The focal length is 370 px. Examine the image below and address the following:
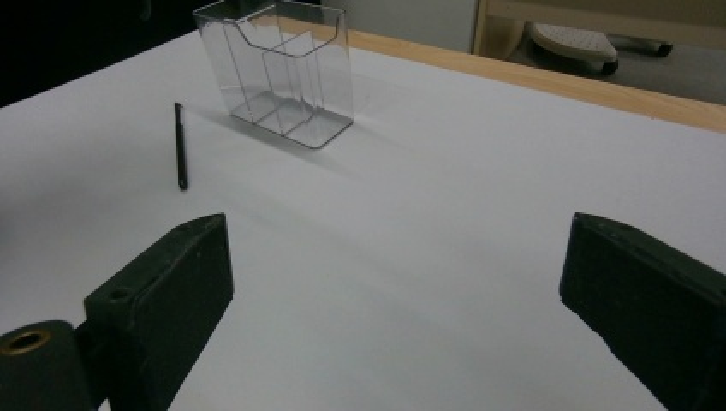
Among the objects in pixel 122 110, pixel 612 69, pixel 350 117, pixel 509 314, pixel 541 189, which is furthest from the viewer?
pixel 612 69

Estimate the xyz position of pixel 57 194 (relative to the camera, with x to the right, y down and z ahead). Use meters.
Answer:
(-0.258, -0.009, 0.313)

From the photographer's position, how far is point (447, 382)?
186 millimetres

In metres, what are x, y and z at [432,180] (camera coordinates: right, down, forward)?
(0.055, -0.019, 0.295)

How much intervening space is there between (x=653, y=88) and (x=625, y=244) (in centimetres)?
187.2

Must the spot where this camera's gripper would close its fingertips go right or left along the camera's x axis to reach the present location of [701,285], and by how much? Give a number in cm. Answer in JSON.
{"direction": "right", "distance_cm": 4.9}

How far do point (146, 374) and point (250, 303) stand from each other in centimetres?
17.2

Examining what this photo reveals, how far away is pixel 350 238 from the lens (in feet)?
0.848

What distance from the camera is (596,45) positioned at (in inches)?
61.65

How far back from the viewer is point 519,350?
0.196 metres

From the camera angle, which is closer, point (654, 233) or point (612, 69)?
point (654, 233)

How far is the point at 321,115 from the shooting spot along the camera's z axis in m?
0.318

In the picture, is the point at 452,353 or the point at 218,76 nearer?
the point at 452,353

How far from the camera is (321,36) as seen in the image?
1.024 ft

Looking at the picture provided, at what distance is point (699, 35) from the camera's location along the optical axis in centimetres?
107.2

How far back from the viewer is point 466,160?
1.019 feet

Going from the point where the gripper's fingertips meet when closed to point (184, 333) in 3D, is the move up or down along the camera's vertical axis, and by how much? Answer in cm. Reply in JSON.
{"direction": "down", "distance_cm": 1.8}

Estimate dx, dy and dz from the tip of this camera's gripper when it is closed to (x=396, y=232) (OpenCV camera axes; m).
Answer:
(0.015, 0.012, 0.148)

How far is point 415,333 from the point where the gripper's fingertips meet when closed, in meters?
0.116

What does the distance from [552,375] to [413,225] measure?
0.121 meters

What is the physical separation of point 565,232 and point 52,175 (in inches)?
16.77

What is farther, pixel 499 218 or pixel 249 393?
pixel 499 218

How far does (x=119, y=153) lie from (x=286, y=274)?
234 mm

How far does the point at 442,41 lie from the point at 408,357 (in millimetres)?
1506

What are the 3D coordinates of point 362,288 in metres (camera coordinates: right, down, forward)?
(0.000, 0.051, 0.229)

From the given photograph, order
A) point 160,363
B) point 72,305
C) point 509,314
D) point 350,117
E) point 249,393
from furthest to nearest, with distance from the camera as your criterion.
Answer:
point 350,117, point 72,305, point 509,314, point 249,393, point 160,363

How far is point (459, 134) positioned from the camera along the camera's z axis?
0.337 metres
